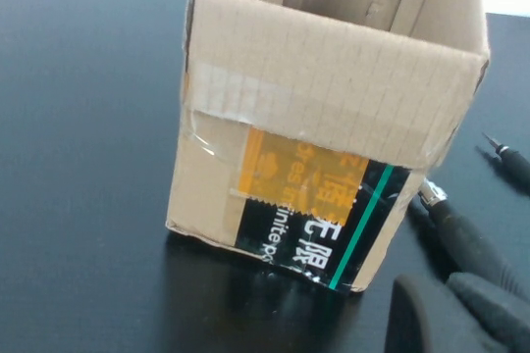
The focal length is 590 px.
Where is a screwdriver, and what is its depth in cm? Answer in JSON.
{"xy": [475, 243], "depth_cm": 30.1}
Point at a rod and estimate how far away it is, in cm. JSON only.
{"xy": [510, 160], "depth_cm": 38.1}
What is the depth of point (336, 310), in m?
0.278
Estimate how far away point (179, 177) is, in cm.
27.7
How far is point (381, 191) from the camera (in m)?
0.245
